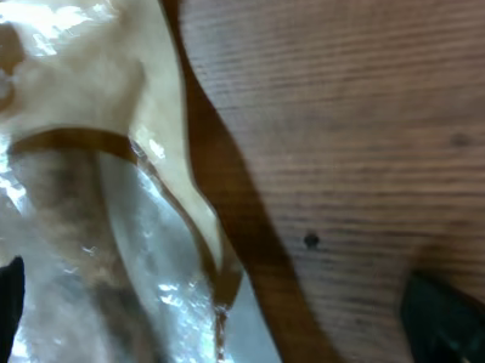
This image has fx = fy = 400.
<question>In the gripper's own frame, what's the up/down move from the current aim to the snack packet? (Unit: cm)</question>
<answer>3 cm up.</answer>
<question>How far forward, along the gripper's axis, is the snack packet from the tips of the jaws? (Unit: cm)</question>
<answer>6 cm.</answer>
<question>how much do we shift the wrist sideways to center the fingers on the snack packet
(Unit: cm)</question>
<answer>7 cm to the left.</answer>
